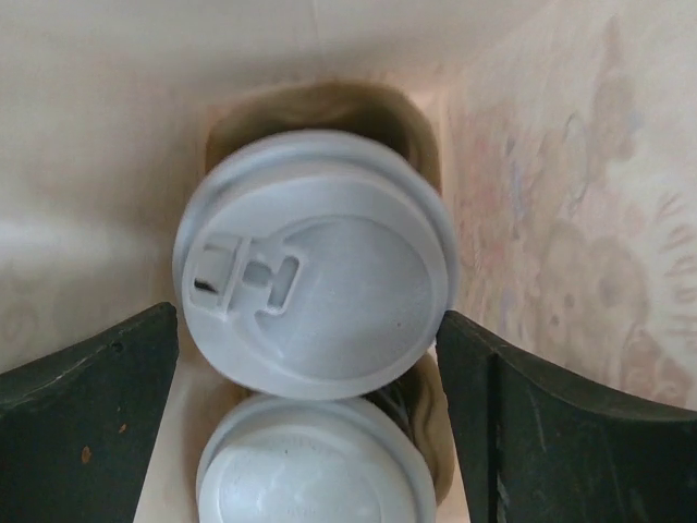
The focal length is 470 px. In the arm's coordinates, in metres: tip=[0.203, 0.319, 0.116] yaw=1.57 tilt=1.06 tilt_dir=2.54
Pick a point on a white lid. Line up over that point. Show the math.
White lid: pixel (314, 266)
Where the gripper would land: (305, 315)
Gap right in the picture ≈ -0.010 m
Gap up in the picture ≈ 0.017 m
Picture right, in the arm's axes = (cos(yaw), sin(yaw)) = (cos(1.57), sin(1.57)) = (0.001, 1.000)
Picture up, in the arm's axes = (-sin(yaw), cos(yaw)) = (-1.000, 0.001)
Move = gap right × picture right + gap up × picture up = -0.010 × (0.001, 1.000) + 0.017 × (-1.000, 0.001) = (-0.017, -0.010) m
Goal = tip + move = (0.203, 0.319) + (-0.017, -0.010) = (0.186, 0.309) m
Distance to move = √((-0.017)² + (-0.010)²) = 0.01972 m
Lined up before moving (within 0.02 m)? 0.01972 < 0.02, so yes
